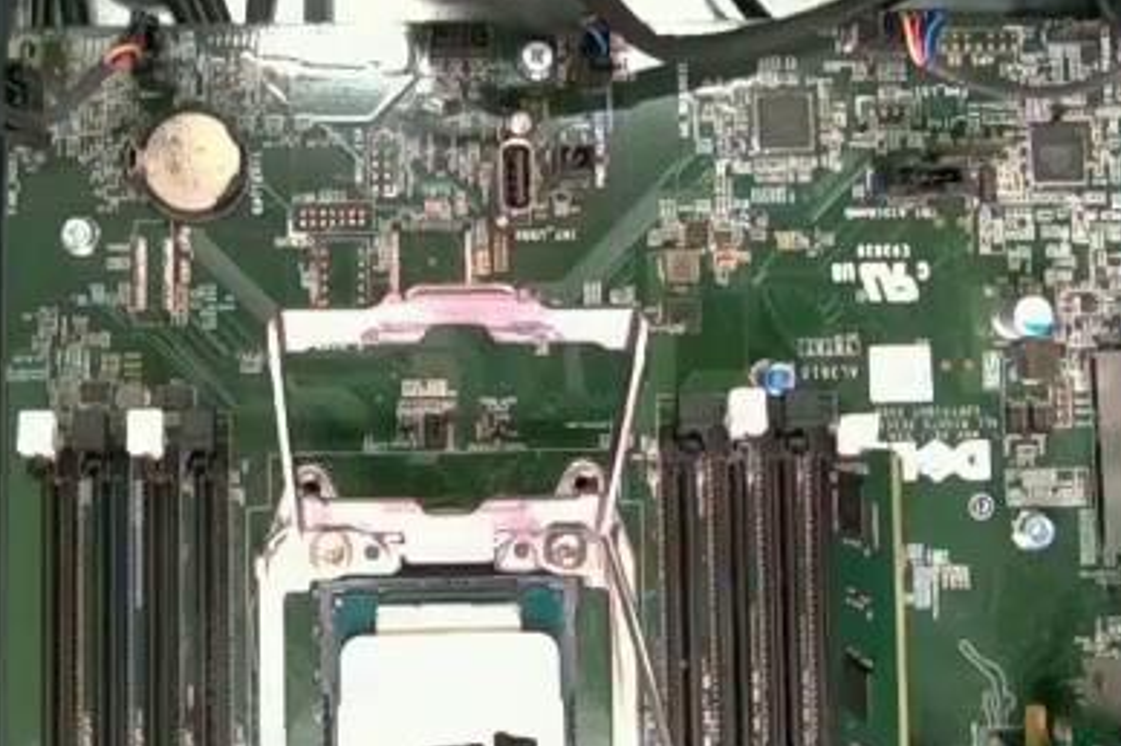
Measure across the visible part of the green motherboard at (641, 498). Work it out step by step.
Actual span: about 22.5 cm
Edges: (4, 498), (1105, 498)
Span in the image = 1105 - 4 = 1101 px
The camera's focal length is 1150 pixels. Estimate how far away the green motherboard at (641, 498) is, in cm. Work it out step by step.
Depth = focal length * actual span / span in the image = 1150 * 22.5 / 1101 = 23.5 cm
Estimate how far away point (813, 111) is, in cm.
23.9
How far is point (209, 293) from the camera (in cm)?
23.5
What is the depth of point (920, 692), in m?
0.23
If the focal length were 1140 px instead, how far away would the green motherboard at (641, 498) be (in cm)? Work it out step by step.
Depth = focal length * actual span / span in the image = 1140 * 22.5 / 1101 = 23.3 cm
